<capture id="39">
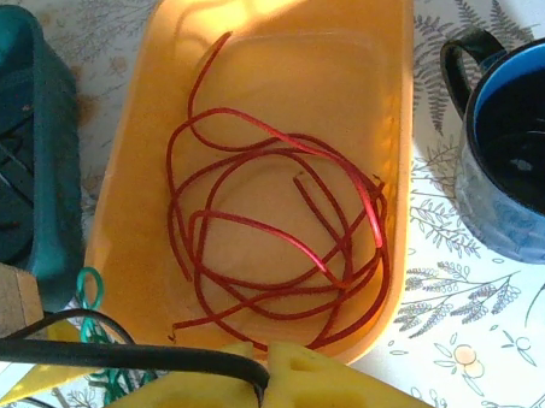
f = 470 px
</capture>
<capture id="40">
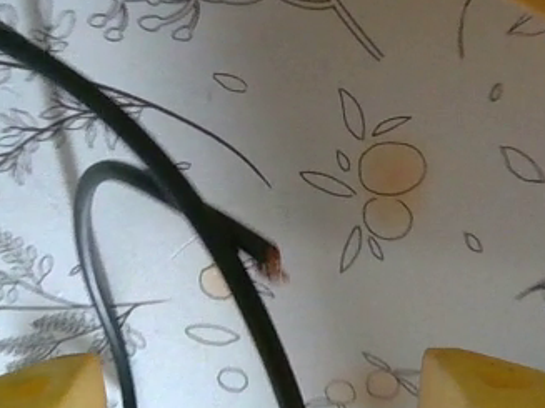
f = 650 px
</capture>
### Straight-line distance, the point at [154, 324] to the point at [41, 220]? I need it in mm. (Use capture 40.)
Around 33 millimeters.

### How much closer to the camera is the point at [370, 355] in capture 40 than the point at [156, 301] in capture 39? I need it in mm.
147 millimeters.

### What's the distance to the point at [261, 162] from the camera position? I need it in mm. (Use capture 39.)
Around 312 millimeters.

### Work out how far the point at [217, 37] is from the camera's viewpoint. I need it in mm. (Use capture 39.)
Around 342 millimeters.

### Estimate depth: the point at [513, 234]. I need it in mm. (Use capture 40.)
Around 128 millimeters.

